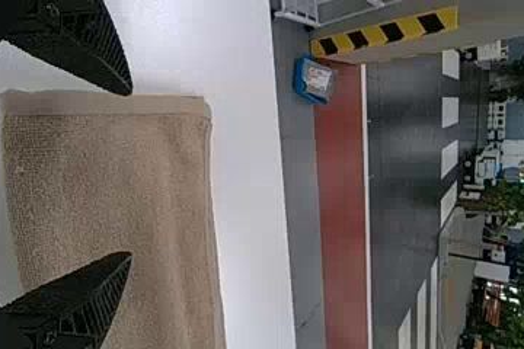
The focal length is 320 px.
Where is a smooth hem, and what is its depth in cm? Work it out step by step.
Position in the image: (104, 103)
Opposite edges: (2, 102), (207, 105)
Size in pixels = √((207 - 2)² + (105 - 102)²) = 205 px
Actual size ≈ 15.7 cm
Depth = focal length · actual size / size in pixels = 320 · 15.7 / 205 = 24.5 cm
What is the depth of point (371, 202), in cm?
303.6
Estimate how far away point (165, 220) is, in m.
0.279
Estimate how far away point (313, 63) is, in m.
1.859
